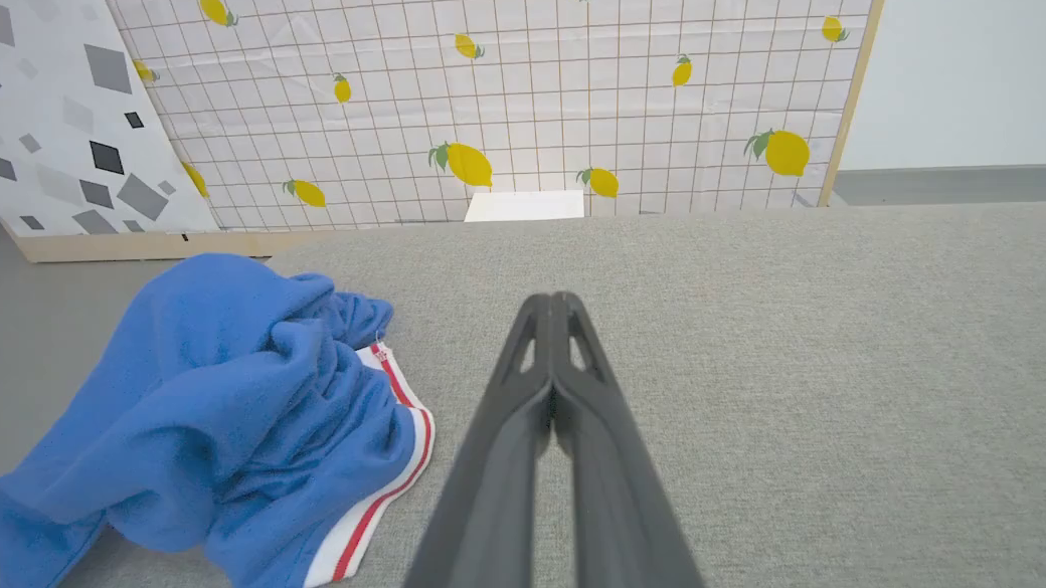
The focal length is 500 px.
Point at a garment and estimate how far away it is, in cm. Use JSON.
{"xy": [236, 443], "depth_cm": 19.0}
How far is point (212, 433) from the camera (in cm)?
18.1
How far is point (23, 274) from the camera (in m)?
1.080
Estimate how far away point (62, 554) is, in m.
0.200
